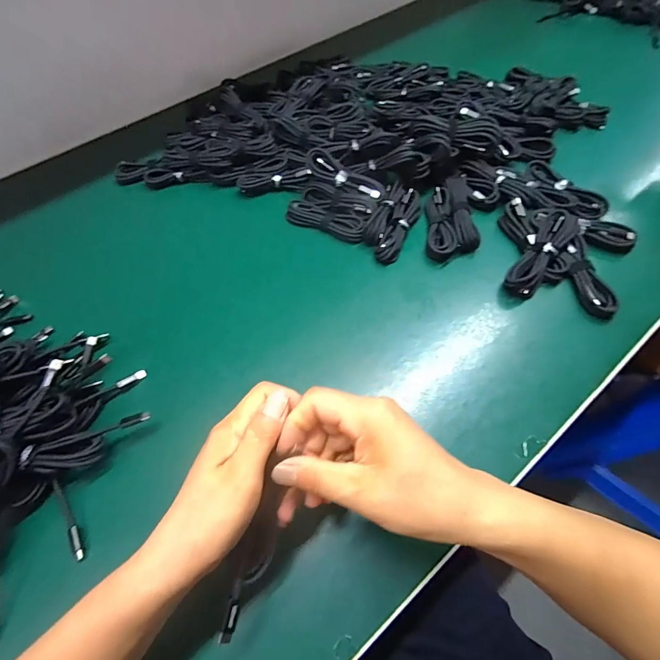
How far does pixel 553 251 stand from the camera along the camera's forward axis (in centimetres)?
37.9

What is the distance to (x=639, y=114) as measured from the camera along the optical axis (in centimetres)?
70.8

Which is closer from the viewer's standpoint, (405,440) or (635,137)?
(405,440)

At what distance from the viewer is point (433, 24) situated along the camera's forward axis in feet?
2.637

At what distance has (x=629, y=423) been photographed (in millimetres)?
705

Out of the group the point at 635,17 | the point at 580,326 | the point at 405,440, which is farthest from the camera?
the point at 635,17

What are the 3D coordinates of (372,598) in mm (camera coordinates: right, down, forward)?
(32, 200, 261)

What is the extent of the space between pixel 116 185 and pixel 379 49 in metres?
0.690

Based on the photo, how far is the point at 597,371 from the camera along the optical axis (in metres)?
0.336

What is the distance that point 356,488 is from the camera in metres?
0.196

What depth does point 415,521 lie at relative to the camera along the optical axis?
0.622 ft

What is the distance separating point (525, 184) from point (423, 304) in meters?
0.212

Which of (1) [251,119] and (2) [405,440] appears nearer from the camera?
(2) [405,440]

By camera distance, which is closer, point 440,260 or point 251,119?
point 440,260

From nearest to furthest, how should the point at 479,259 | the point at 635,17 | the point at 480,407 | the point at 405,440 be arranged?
the point at 405,440
the point at 480,407
the point at 479,259
the point at 635,17

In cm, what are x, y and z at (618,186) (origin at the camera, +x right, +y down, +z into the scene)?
(62.3, -31.0, 75.6)

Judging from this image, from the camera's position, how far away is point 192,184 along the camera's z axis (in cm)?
52.9

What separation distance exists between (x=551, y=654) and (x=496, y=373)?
315mm

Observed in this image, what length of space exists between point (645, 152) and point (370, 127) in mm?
635

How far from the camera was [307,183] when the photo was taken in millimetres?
486

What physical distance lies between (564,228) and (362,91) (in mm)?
432

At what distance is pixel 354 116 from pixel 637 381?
779 mm

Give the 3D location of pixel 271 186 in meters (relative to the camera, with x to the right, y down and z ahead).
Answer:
(-0.084, -0.204, 0.499)
